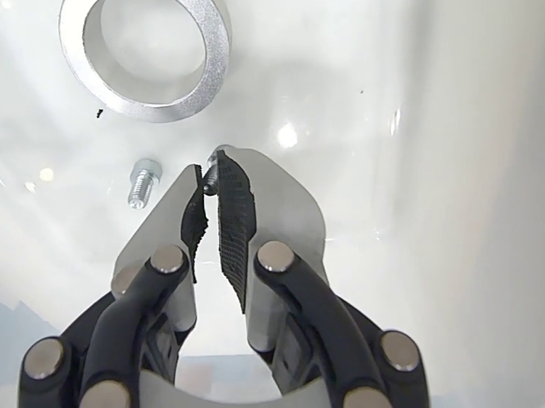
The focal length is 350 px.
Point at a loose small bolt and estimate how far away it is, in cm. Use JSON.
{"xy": [141, 180], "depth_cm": 14.5}
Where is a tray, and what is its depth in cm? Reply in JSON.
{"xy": [484, 93], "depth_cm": 12.3}
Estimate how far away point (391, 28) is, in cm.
11.0
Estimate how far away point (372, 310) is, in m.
0.221
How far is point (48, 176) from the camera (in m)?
0.158
